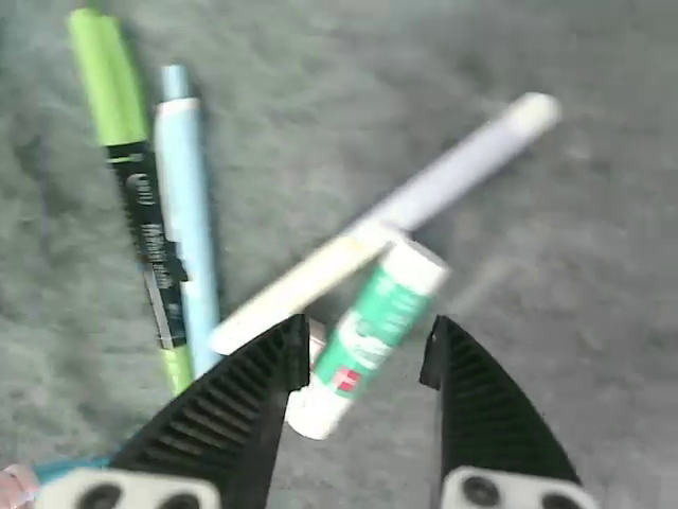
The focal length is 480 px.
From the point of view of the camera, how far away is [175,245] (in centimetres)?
17.0

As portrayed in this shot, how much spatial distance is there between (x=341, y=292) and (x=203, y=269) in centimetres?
5.0

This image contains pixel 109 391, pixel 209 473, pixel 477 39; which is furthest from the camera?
pixel 109 391

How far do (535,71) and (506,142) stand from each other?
0.02 m

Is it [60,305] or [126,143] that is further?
[60,305]

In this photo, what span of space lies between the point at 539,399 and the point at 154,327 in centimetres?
15.3

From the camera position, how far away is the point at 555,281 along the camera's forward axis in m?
0.17

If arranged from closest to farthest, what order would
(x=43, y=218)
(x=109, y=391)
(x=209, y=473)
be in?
(x=209, y=473) → (x=43, y=218) → (x=109, y=391)

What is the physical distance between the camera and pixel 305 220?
172 mm

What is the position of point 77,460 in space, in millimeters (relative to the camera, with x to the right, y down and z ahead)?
(-118, 89, 207)

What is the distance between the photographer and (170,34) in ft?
0.51

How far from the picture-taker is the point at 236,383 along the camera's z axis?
103mm

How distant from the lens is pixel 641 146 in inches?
6.27

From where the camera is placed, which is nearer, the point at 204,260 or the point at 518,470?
the point at 518,470

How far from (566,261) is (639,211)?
0.03m

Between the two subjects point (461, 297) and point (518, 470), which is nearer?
point (518, 470)

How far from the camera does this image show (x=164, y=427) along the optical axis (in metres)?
0.09

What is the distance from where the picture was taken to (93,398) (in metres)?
0.20

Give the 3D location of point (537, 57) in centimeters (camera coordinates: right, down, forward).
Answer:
(6.0, -6.3, 15.3)

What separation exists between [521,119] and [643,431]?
5.30 inches

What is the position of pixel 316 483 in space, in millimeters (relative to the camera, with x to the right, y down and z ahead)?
(-15, 98, 206)

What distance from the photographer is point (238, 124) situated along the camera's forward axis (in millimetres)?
163

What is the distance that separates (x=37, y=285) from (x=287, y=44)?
5.14 inches
